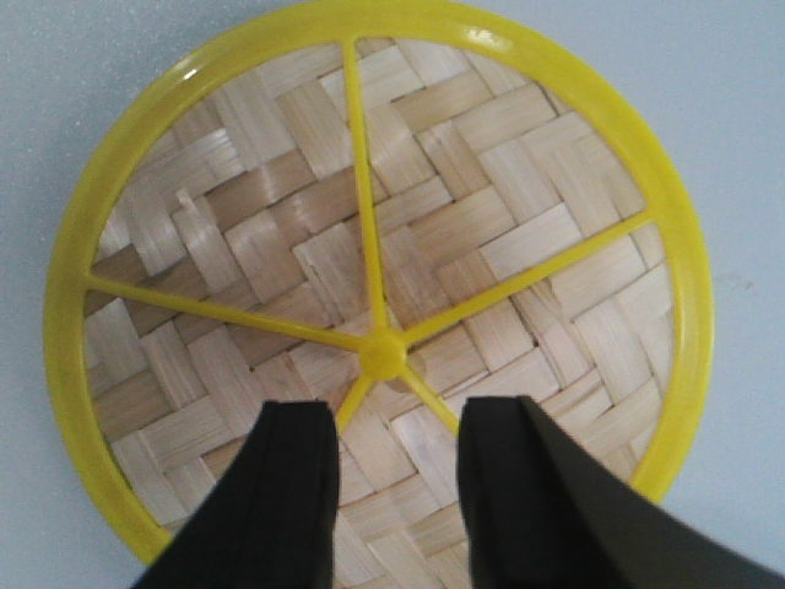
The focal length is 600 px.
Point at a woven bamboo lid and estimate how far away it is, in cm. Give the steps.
Location: (380, 226)
Edges: (84, 311), (682, 311)
Size in the image = 682 − 84 = 598 px
True size ≈ 19.4 cm
Depth = focal length × true size / size in the image = 600 × 19.4 / 598 = 19.5 cm
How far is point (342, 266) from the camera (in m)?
0.180
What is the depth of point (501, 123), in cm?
19.0
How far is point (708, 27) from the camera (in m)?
0.220
